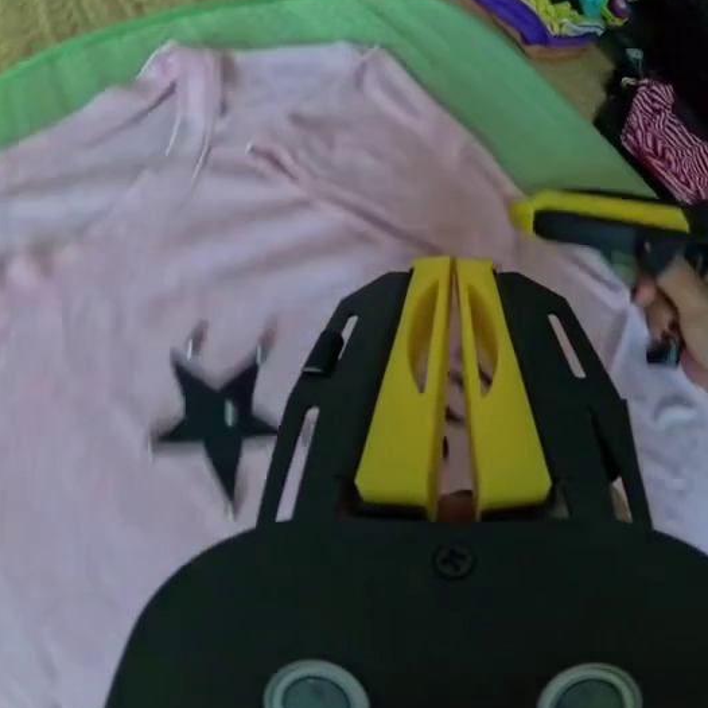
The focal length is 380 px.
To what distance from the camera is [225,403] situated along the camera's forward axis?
0.191 m

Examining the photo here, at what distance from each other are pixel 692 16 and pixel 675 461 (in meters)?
0.938

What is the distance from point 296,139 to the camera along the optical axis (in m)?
0.239

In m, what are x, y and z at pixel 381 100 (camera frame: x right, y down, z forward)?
(0.013, -0.211, 0.273)

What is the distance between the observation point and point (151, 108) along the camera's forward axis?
210 mm

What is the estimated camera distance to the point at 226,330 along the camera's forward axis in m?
0.199

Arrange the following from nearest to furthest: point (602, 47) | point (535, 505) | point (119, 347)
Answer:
1. point (535, 505)
2. point (119, 347)
3. point (602, 47)

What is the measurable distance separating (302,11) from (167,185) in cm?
25.3

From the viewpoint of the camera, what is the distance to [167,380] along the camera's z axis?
0.185 meters

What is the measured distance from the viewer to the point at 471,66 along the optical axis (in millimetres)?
340

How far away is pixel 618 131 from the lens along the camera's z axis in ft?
1.267

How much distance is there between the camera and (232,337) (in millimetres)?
199

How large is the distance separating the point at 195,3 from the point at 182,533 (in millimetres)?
408

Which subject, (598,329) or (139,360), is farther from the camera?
(598,329)

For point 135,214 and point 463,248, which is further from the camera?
point 463,248

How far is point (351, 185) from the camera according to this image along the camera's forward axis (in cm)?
24.2

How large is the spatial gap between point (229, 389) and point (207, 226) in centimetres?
9.2

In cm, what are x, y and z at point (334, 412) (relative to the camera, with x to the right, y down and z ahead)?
(-0.4, 1.2, 8.2)

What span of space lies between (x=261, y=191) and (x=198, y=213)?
4.2cm

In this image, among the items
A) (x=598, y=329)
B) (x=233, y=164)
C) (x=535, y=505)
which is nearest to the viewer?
(x=535, y=505)

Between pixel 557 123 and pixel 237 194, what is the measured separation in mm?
402

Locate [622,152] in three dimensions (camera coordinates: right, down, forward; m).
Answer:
(0.375, -0.280, 0.392)

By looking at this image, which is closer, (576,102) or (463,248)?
(463,248)
